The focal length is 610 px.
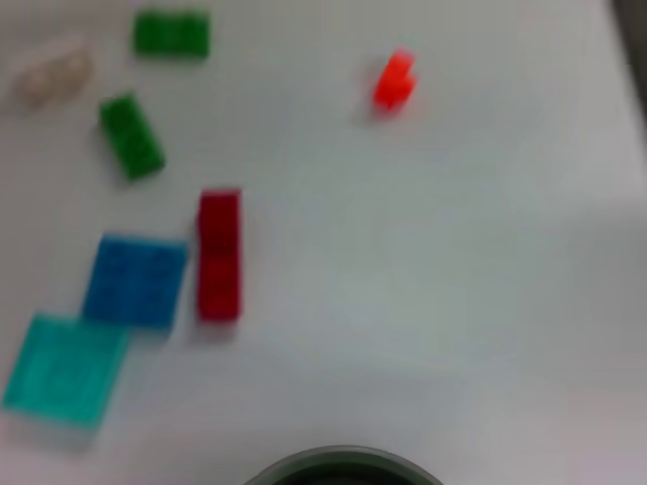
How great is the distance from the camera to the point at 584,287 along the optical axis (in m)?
0.25

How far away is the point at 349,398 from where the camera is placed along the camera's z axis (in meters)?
0.22

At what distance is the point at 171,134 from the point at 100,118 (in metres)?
0.03

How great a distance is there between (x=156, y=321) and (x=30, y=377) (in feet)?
0.14

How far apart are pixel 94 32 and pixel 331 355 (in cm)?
17.6

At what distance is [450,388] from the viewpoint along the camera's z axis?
0.746 feet

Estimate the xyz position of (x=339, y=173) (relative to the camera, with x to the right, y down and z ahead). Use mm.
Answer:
(9, -31, 257)

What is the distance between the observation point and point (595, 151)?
27.0cm

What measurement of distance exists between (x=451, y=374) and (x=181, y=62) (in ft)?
0.57

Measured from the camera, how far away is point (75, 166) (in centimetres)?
24.9

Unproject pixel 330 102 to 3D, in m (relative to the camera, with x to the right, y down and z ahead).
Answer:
(0.006, -0.063, 0.270)

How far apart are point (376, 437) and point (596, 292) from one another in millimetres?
106

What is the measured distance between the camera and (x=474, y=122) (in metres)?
0.27

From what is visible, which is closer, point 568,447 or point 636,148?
point 568,447

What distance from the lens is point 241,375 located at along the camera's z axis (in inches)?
8.80

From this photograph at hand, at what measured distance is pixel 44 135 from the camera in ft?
0.83

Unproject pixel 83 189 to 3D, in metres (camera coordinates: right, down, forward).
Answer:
(-0.093, -0.023, 0.246)

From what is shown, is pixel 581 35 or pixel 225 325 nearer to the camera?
pixel 225 325

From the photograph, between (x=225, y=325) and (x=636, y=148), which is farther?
(x=636, y=148)

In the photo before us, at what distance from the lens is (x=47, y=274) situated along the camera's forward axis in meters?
0.23

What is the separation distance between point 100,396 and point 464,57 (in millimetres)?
210
